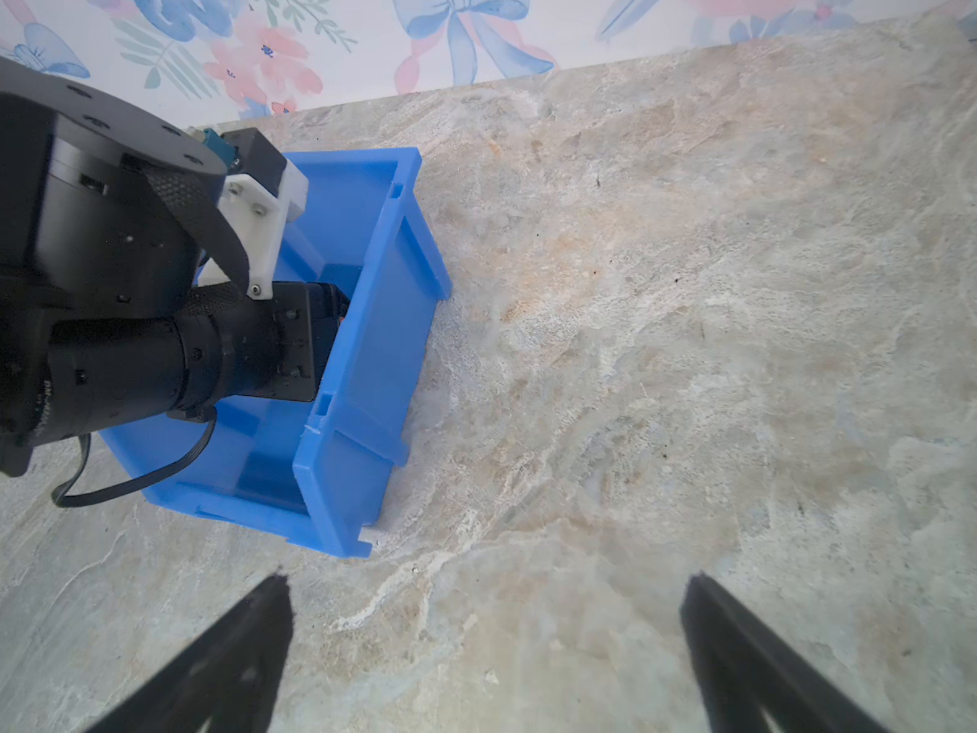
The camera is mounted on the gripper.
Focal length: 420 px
> Does aligning the hand with the blue bin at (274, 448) involve moving right?
No
> if the hand moves 19 in straight ahead, does it still fall short of the blue bin
No
